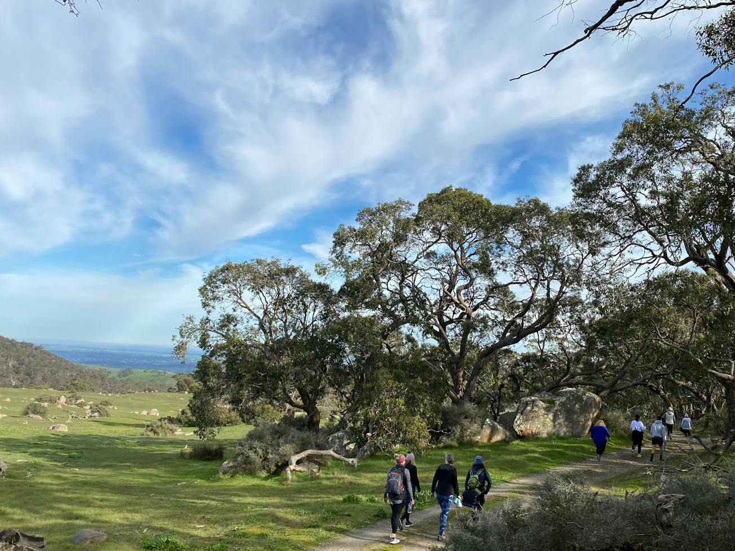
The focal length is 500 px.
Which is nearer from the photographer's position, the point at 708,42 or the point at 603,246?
the point at 708,42

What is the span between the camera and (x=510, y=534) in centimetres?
739

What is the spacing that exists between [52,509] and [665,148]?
77.9 ft

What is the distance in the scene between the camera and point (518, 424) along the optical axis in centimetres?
3036

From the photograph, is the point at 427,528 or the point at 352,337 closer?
the point at 427,528

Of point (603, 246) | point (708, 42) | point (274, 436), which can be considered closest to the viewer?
point (708, 42)

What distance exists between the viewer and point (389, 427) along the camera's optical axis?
24.5m

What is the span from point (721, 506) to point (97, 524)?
15.0 metres

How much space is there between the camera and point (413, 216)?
29.9 meters

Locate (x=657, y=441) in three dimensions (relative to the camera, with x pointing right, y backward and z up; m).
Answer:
(13.41, -22.13, -7.68)

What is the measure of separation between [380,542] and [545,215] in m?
21.2

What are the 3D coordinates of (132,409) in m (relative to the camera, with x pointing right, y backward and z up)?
(-35.97, -78.98, -20.69)

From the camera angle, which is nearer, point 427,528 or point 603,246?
point 427,528

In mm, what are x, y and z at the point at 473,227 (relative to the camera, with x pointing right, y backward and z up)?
(6494, -30003, 2939)

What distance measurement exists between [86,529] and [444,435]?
19.9 m

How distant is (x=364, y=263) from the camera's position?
95.3ft

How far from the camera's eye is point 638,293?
898 inches

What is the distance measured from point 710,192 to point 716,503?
8873mm

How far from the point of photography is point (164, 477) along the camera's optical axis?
23.1 m

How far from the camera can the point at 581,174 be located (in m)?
20.4

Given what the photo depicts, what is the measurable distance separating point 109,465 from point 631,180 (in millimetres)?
28574

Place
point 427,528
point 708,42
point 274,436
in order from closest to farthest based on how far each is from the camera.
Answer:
point 708,42 → point 427,528 → point 274,436

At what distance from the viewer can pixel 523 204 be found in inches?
1119
